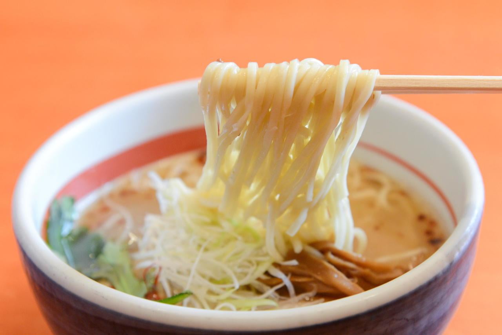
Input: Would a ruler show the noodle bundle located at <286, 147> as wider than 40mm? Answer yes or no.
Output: Yes
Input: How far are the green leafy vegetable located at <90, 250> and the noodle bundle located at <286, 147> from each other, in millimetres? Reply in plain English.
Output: The straight-line distance between the green leafy vegetable located at <90, 250> and the noodle bundle located at <286, 147> is 114mm.
